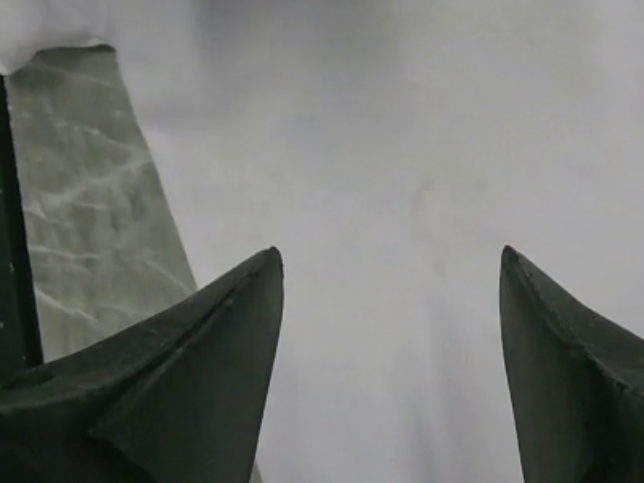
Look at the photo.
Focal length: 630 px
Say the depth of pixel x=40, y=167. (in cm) around 32.0 cm
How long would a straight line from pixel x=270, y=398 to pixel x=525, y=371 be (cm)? around 21.4 cm
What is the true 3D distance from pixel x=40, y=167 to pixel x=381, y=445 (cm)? around 20.9 cm
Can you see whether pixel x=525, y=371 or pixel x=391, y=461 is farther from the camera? pixel x=391, y=461
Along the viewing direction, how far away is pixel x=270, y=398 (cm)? around 31.1 cm
